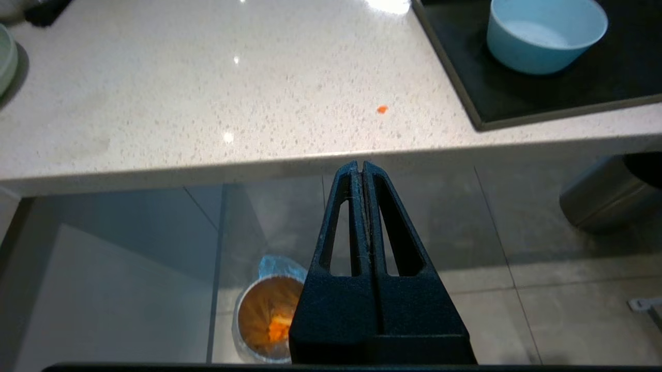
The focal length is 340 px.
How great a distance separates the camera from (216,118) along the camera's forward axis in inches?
14.49

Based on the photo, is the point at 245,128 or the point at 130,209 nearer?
the point at 245,128

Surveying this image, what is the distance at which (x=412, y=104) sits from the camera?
1.245 feet

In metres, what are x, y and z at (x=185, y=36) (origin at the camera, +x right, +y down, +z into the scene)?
(-0.193, -0.205, 0.435)

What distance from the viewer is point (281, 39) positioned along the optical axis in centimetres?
43.3

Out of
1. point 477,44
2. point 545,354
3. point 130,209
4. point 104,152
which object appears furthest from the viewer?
point 545,354

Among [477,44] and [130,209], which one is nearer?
[477,44]

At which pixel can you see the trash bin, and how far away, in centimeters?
(261, 323), 91.9 centimeters

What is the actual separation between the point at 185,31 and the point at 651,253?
1.514 metres

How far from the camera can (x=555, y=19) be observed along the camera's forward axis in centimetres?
40.4

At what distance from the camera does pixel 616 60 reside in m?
0.412

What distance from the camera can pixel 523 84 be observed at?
15.35 inches

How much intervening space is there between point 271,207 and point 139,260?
634 mm

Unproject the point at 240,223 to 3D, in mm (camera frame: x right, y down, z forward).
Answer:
(-330, 112, 1196)

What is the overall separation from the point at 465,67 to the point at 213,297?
981 mm

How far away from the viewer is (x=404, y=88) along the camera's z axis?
0.392m

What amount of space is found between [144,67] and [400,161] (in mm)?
332

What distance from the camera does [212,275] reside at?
981mm
